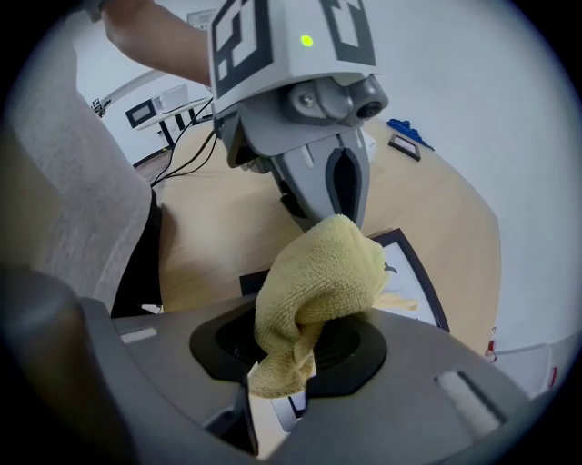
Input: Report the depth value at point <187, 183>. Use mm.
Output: That's 208 millimetres.
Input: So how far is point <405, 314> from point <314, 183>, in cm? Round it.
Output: approx 16 centimetres
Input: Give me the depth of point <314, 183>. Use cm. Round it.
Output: Around 8 centimetres.
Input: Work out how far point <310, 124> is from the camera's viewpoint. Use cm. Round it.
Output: Close to 6 centimetres.
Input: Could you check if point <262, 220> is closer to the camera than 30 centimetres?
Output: Yes.
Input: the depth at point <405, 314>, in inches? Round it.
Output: I'd say 4 inches.
